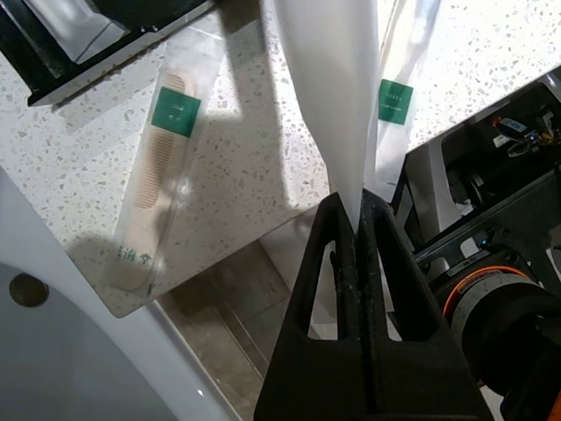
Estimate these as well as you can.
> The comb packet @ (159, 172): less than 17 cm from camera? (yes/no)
no
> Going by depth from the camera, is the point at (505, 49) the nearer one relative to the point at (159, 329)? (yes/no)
yes
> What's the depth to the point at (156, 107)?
31.8 cm
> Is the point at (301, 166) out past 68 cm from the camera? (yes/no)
no
